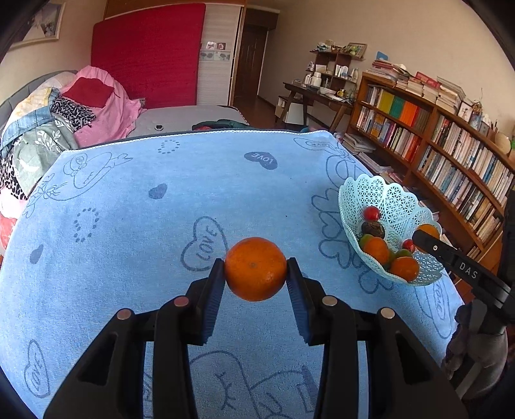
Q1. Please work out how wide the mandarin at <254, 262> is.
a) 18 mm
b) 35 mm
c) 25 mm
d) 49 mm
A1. b

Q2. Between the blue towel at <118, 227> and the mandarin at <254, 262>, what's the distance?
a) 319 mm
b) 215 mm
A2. b

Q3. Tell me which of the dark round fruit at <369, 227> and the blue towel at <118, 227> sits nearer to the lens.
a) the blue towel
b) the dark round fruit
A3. a

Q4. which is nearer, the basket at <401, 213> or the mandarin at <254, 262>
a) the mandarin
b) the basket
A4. a

